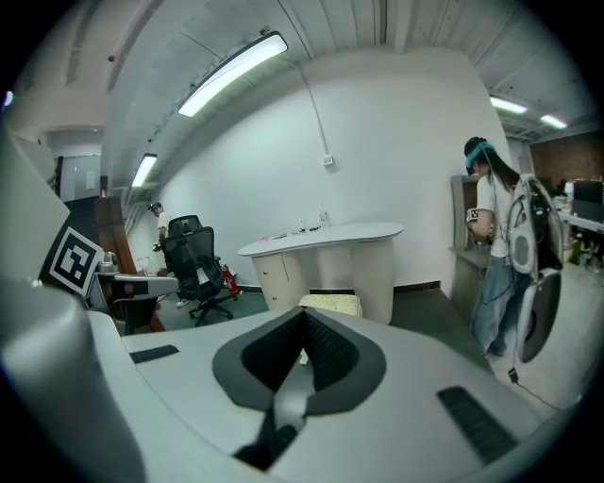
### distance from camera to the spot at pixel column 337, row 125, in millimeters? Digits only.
1031

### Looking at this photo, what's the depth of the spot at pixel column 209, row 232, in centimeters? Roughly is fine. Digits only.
122

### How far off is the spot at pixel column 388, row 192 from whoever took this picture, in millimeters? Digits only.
1032

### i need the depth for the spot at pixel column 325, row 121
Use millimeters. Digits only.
1053

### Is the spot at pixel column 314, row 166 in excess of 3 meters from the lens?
No

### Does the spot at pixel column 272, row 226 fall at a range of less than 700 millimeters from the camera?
No

